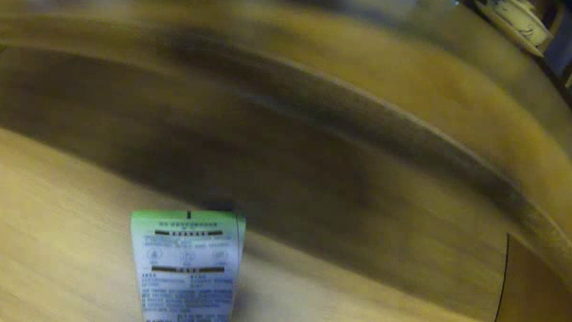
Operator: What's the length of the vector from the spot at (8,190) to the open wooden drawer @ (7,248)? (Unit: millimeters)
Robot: 41 mm
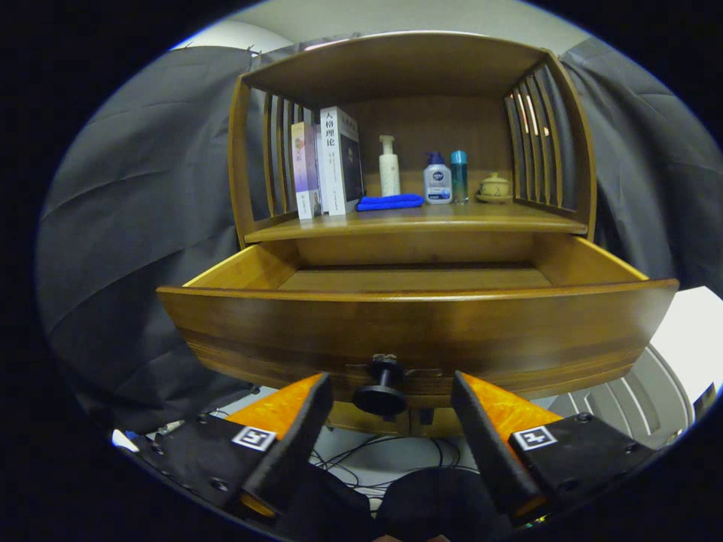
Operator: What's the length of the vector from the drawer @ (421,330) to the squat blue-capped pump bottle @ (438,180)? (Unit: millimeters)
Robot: 449 mm
